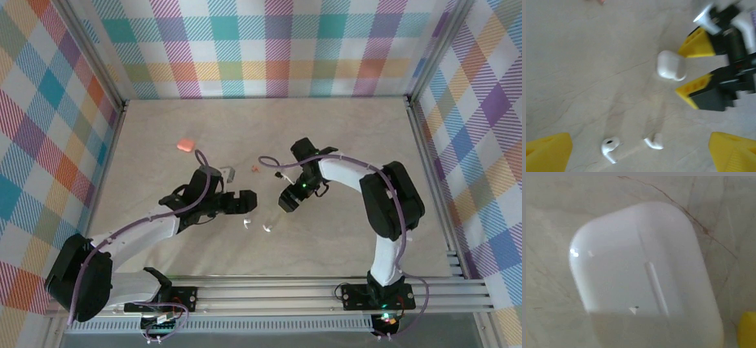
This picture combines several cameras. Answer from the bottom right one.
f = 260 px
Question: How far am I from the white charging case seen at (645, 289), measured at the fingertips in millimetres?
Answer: It's 22 millimeters.

